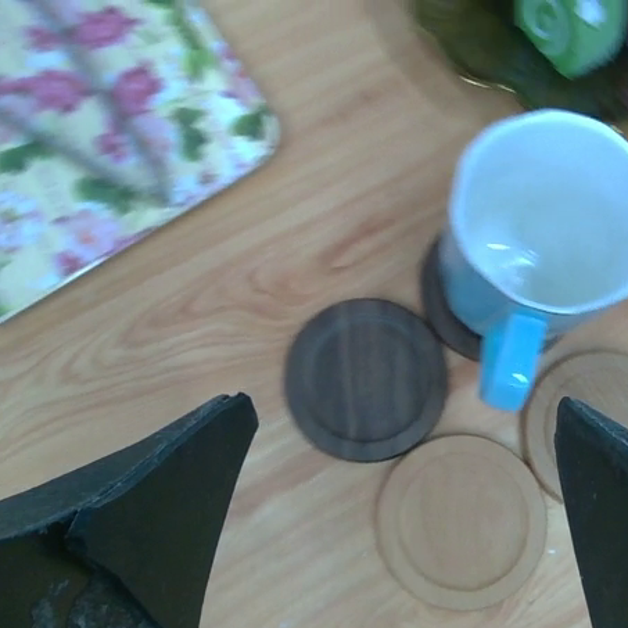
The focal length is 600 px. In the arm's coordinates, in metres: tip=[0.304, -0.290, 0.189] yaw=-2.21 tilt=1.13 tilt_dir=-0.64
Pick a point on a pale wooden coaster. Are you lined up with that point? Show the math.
Pale wooden coaster: pixel (462, 506)
Going straight down, the gripper lands at: (394, 448)
Gap right in the image ≈ 0.036 m
Gap up in the image ≈ -0.030 m
Image right, in the arm's axes = (cos(yaw), sin(yaw)) = (cos(-2.21), sin(-2.21)) = (-0.597, -0.803)
Image up, in the arm's axes = (-sin(yaw), cos(yaw)) = (0.803, -0.597)
Move = gap right × image right + gap up × image up = 0.036 × (-0.597, -0.803) + (-0.030) × (0.803, -0.597) = (-0.046, -0.011) m
Target = tip + move = (0.304, -0.290) + (-0.046, -0.011) = (0.258, -0.301) m
Length of the move = √((-0.046)² + (-0.011)²) = 0.047 m
Lined up (within 0.02 m)? 0.047 ≥ 0.02, so no
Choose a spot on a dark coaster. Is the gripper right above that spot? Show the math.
Dark coaster: pixel (363, 363)
Going straight down, the gripper lands at: (394, 448)
Gap right in the image ≈ -0.017 m
Gap up in the image ≈ 0.045 m
Image right, in the arm's axes = (cos(yaw), sin(yaw)) = (cos(-2.21), sin(-2.21)) = (-0.597, -0.803)
Image up, in the arm's axes = (-sin(yaw), cos(yaw)) = (0.803, -0.597)
Move = gap right × image right + gap up × image up = -0.017 × (-0.597, -0.803) + 0.045 × (0.803, -0.597) = (0.046, -0.013) m
Target = tip + move = (0.304, -0.290) + (0.046, -0.013) = (0.350, -0.303) m
Length of the move = √(0.046² + (-0.013)²) = 0.048 m
Lined up (within 0.02 m)? 0.048 ≥ 0.02, so no
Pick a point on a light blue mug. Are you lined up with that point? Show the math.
Light blue mug: pixel (552, 241)
Going straight down, the gripper lands at: (394, 448)
Gap right in the image ≈ 0.069 m
Gap up in the image ≈ 0.086 m
Image right, in the arm's axes = (cos(yaw), sin(yaw)) = (cos(-2.21), sin(-2.21)) = (-0.597, -0.803)
Image up, in the arm's axes = (-sin(yaw), cos(yaw)) = (0.803, -0.597)
Move = gap right × image right + gap up × image up = 0.069 × (-0.597, -0.803) + 0.086 × (0.803, -0.597) = (0.028, -0.107) m
Target = tip + move = (0.304, -0.290) + (0.028, -0.107) = (0.332, -0.397) m
Length of the move = √(0.028² + (-0.107)²) = 0.111 m
Lined up (within 0.02 m)? 0.111 ≥ 0.02, so no
